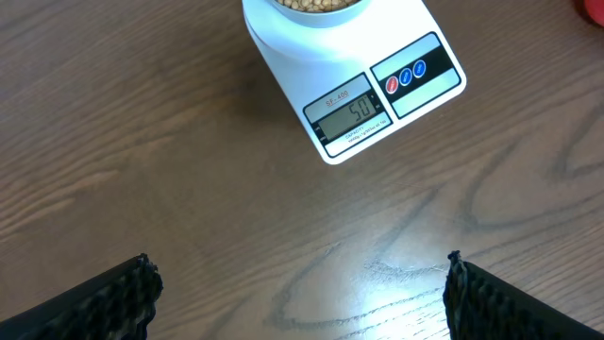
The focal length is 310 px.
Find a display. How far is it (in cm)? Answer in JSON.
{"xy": [357, 111], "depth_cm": 28.4}
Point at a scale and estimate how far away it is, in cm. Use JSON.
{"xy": [365, 67], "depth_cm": 28.1}
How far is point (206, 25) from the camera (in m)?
0.322
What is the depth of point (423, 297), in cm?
28.8
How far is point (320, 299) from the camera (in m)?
0.297
